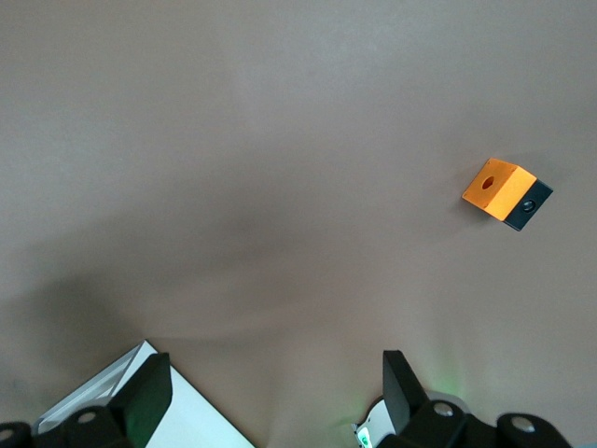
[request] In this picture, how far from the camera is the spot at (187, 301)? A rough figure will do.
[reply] 61 centimeters
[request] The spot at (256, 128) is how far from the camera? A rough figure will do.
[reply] 52 centimeters
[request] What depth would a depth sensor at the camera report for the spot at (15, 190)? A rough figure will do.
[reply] 54 centimeters
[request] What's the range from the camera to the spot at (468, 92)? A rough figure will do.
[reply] 51 centimeters
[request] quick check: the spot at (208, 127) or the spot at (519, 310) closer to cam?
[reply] The spot at (208, 127)
